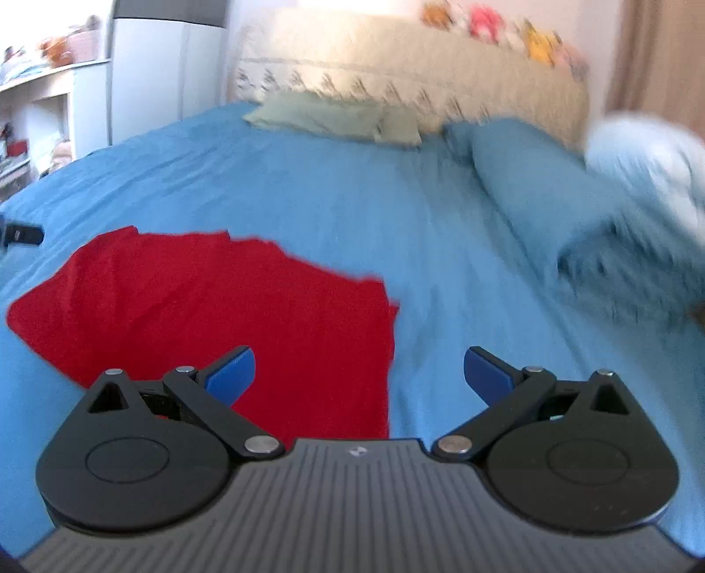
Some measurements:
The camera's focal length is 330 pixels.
Operator: The spot at pixel (569,139) — depth?
Robot: 50.5 in
Operator: what is distance of the spot at pixel (532,412) to the camera
Robot: 2.7 in
Operator: How far is the spot at pixel (569,101) from where the picture was taken?
Robot: 47.3 in
